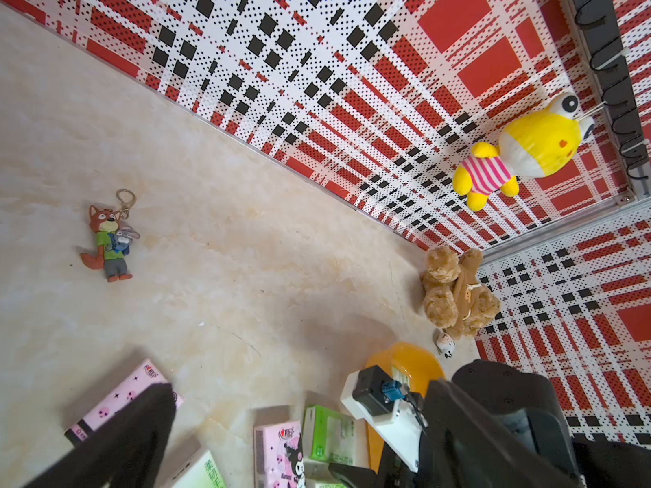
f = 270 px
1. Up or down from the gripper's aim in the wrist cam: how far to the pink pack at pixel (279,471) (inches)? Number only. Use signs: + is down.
+9.9
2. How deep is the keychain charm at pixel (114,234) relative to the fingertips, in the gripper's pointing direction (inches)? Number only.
7.9
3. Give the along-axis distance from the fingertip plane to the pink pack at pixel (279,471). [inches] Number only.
3.8
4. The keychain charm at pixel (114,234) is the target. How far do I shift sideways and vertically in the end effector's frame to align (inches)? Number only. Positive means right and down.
[-7.7, +1.5]
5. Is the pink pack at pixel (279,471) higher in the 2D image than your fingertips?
no
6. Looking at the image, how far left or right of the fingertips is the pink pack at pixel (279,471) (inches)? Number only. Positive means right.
-0.8
